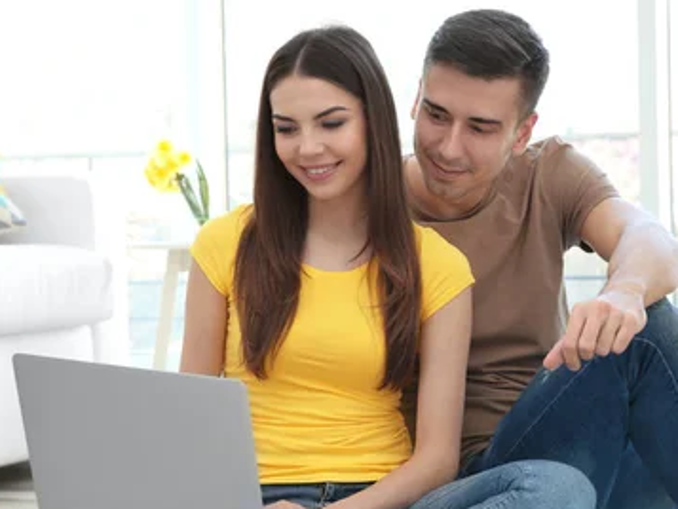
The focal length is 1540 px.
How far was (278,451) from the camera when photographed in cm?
195

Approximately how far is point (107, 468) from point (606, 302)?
615mm

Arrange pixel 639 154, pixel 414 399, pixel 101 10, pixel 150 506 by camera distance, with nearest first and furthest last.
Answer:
1. pixel 150 506
2. pixel 414 399
3. pixel 639 154
4. pixel 101 10

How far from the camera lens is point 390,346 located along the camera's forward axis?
1.97 metres

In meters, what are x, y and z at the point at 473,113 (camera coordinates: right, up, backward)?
(0.18, 0.19, -2.10)

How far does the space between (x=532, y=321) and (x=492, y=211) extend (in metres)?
0.17

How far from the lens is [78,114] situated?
532 cm

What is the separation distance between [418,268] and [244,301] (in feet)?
0.75

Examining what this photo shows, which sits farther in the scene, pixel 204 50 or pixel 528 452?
pixel 204 50

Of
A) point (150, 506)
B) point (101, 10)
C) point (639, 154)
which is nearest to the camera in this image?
point (150, 506)

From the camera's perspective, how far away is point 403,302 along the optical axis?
1.98m

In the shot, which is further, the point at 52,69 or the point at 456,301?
the point at 52,69

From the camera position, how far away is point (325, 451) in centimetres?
195

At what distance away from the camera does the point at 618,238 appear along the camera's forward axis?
6.99 ft

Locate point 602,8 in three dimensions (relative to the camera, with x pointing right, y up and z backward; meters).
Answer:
(0.78, 0.73, -4.52)

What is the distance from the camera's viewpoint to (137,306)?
5579mm

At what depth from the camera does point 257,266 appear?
2013 mm

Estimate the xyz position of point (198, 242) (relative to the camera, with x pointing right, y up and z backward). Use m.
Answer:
(-0.19, 0.02, -2.07)

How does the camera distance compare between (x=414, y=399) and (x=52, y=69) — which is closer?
(x=414, y=399)

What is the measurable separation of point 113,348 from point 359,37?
205 cm

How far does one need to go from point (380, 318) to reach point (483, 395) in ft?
0.88

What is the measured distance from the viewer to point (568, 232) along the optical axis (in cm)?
225

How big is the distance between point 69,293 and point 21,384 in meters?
1.81
